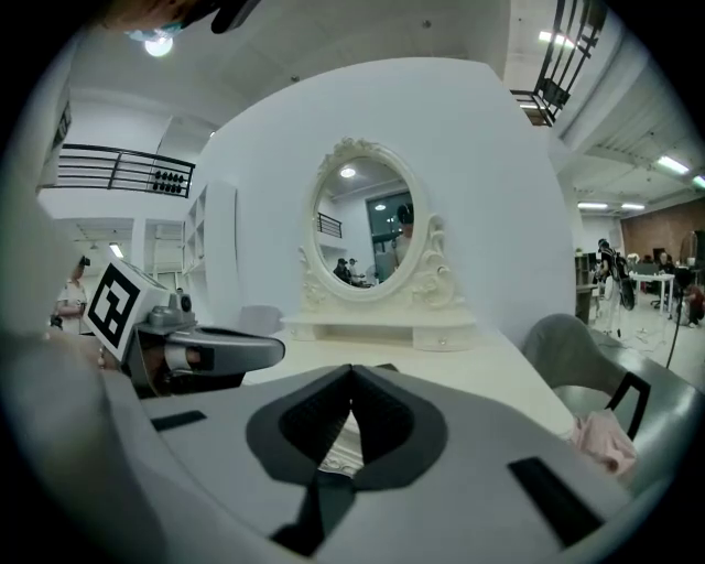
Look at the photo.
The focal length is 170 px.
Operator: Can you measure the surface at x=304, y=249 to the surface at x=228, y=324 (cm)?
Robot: 88.3 centimetres.
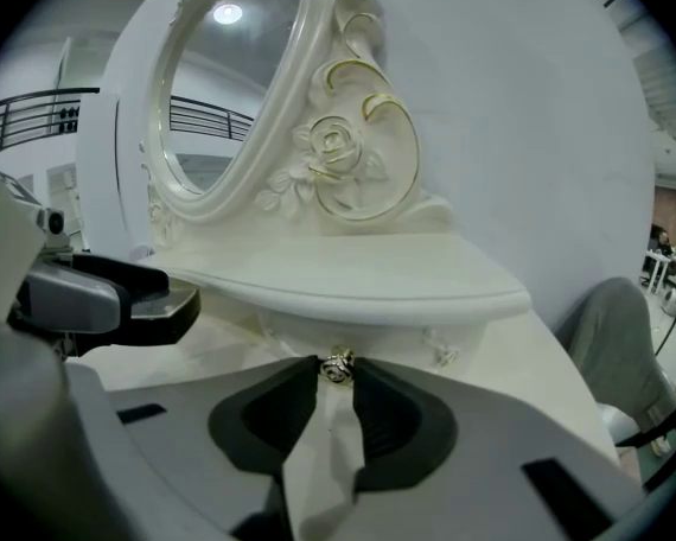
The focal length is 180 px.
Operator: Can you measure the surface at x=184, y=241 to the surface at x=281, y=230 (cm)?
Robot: 29.3 centimetres.
